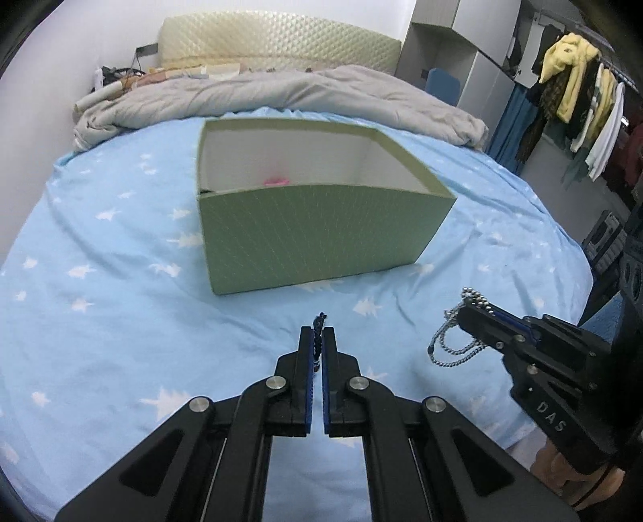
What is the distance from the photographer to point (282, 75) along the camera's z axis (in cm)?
91.2

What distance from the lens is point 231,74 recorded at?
0.957m

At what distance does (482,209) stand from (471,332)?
47.4cm

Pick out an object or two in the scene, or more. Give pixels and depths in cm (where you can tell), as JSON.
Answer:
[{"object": "grey duvet", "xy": [281, 92], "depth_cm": 58.5}, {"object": "blue star-print sheet", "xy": [101, 289]}, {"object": "green open box", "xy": [318, 237], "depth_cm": 20.5}, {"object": "black cord bracelet", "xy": [320, 325]}]

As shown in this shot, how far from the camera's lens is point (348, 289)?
0.825ft

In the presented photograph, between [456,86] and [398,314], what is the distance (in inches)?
80.02

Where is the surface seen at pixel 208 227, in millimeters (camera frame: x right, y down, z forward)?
(-73, -29, 157)

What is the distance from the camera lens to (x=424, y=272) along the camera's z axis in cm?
28.5

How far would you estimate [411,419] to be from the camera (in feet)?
0.202

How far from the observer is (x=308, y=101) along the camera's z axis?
61.9 cm

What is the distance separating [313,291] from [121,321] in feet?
0.640

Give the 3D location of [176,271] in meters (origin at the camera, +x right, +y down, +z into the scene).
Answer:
(-0.144, 0.001, 0.228)

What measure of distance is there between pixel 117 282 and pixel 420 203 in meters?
0.319

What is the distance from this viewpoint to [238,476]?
1.51 inches

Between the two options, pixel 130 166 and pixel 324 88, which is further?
pixel 324 88

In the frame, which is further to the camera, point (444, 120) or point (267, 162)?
point (444, 120)

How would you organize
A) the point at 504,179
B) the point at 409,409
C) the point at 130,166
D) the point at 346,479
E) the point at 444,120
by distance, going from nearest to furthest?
the point at 409,409, the point at 346,479, the point at 130,166, the point at 504,179, the point at 444,120

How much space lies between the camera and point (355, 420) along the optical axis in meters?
0.063
